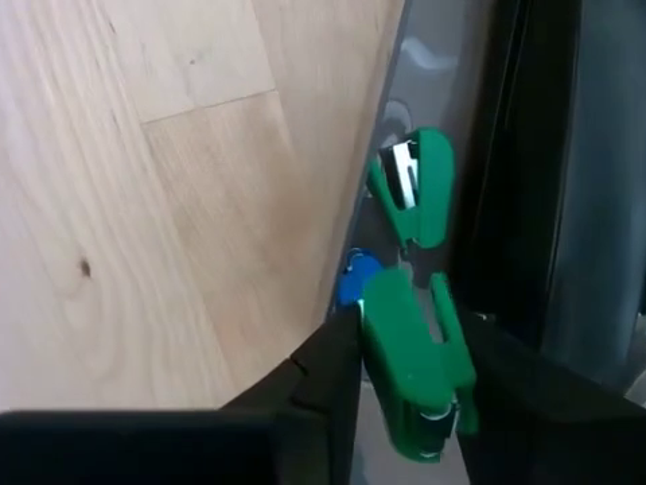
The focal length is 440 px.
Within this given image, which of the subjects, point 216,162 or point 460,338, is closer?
point 460,338

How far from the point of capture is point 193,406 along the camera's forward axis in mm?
170

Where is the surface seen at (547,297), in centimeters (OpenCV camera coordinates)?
(5.9, 1.4, 10.9)

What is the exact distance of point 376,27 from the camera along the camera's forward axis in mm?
154

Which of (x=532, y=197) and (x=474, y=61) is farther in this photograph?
(x=474, y=61)

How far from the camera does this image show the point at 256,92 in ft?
0.51

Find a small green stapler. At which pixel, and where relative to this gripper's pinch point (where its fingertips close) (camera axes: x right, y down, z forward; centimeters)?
(411, 324), offset (0.0, -0.2, -1.5)

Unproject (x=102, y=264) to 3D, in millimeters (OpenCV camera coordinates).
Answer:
(-77, 8, 159)

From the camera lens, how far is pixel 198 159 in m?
0.16

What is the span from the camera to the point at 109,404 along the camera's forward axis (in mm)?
167

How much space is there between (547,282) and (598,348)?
2.4cm

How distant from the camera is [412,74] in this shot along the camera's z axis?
15.5 centimetres

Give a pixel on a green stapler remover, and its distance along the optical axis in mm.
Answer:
[415, 182], 144 mm

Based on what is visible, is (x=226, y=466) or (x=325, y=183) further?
(x=325, y=183)

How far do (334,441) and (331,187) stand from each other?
11.0cm

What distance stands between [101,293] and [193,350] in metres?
0.04

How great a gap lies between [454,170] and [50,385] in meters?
0.17

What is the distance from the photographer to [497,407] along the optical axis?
68mm

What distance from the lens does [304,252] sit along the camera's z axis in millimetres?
164
